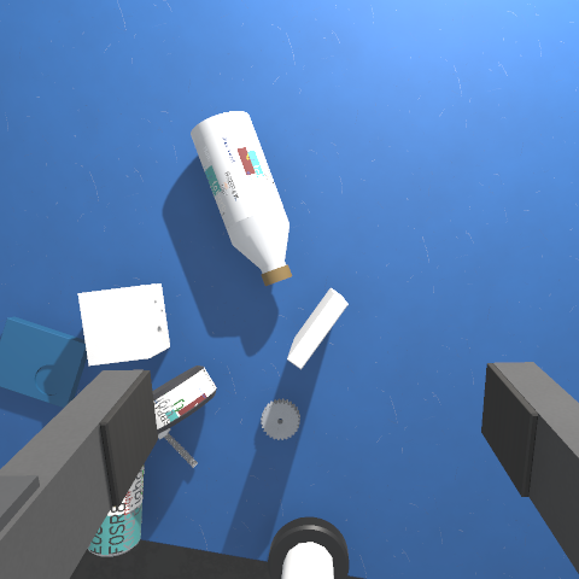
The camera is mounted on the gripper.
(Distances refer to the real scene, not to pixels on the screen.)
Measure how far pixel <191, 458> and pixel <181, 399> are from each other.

111 millimetres

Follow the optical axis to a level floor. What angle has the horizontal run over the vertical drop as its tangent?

5°

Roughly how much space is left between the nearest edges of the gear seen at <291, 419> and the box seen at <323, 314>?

64 millimetres

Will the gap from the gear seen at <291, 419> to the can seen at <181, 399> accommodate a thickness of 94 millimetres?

nope

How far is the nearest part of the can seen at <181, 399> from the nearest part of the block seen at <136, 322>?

31 millimetres

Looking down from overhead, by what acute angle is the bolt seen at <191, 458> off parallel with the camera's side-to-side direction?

47°

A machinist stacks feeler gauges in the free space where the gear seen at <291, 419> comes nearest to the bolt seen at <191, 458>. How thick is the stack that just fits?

83 millimetres

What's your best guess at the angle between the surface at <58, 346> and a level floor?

0°

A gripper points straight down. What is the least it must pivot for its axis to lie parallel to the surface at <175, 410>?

71°

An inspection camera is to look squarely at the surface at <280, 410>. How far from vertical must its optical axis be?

2°

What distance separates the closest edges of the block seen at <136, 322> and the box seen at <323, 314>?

138 millimetres

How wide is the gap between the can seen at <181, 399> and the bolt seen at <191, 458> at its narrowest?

12 millimetres

